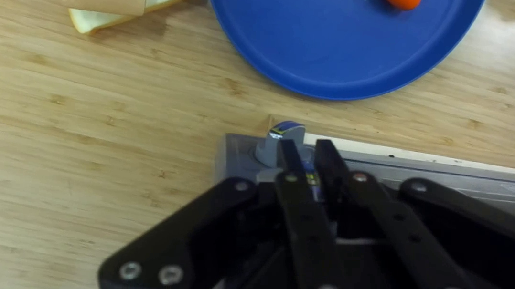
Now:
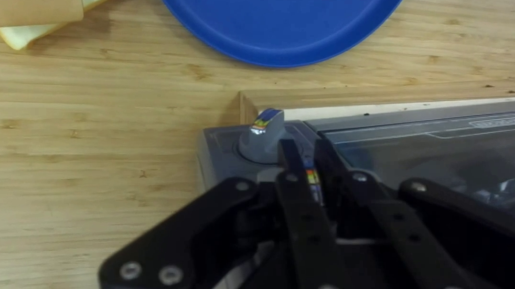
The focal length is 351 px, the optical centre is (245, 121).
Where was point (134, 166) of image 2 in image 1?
[156, 164]
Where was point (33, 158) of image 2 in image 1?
[68, 135]
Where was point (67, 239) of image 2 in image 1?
[77, 221]
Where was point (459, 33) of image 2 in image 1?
[506, 102]
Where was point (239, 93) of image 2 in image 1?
[269, 116]
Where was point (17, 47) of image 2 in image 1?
[82, 31]
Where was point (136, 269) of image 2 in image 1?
on the gripper
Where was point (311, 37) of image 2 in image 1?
[350, 76]
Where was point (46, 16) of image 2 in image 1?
[113, 7]
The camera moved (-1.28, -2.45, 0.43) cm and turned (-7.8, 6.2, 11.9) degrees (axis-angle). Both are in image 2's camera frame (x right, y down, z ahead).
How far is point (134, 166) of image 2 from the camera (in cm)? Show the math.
Same point in image 1: (156, 164)
Lens distortion: small
With the camera's turn undone = (156, 164) rotated by (7.8, -6.2, -11.9) degrees = (122, 139)
Disparity in y = 139 − 166 = -27 px
Pixels from centre = 139 − 121 = 18 px
Depth = (focal length × move down − pixels from centre × move ahead) ÷ disparity = (351 × (-2.45) − 18 × 0.43) ÷ (-27) = (-859.95 − 7.74) ÷ (-27) = -867.69 ÷ (-27) = 32.1 cm
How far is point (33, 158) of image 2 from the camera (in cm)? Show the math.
Same point in image 1: (68, 135)
Lens distortion: small
With the camera's turn undone = (68, 135) rotated by (7.8, -6.2, -11.9) degrees = (21, 129)
Disparity in y = 129 − 158 = -29 px
Pixels from centre = 129 − 121 = 8 px
Depth = (focal length × move down − pixels from centre × move ahead) ÷ disparity = (351 × (-2.45) − 8 × 0.43) ÷ (-29) = (-859.95 − 3.44) ÷ (-29) = -863.39 ÷ (-29) = 29.8 cm
